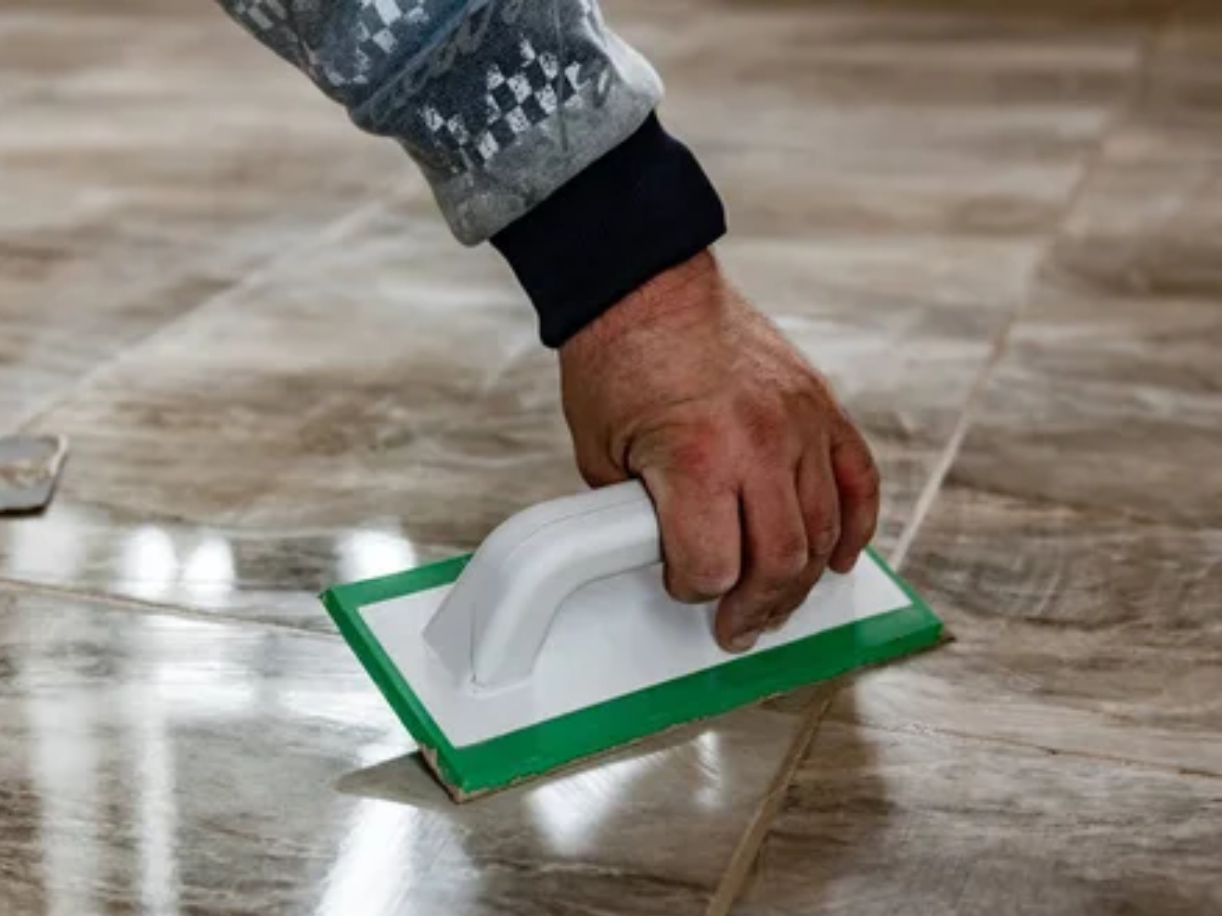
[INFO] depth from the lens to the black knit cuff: 1.091 meters
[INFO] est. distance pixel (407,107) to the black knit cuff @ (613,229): 0.096 meters
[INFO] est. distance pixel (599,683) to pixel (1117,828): 0.209 meters
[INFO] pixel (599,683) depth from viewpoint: 1.118 meters
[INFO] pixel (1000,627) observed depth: 1.212 meters
